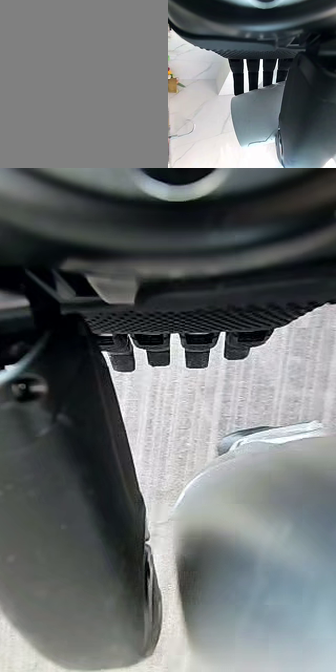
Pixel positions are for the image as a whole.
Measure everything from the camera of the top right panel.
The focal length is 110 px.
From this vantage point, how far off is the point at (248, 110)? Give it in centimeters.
That's 10.3 centimeters.
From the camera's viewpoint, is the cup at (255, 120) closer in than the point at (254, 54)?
no
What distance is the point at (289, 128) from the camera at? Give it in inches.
It's roughly 2.3 inches from the lens.
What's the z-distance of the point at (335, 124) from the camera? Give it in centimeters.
That's 4.4 centimeters.
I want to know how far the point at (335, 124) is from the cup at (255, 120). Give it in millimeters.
It's about 66 millimeters.
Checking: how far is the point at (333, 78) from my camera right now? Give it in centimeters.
Approximately 3.9 centimeters.
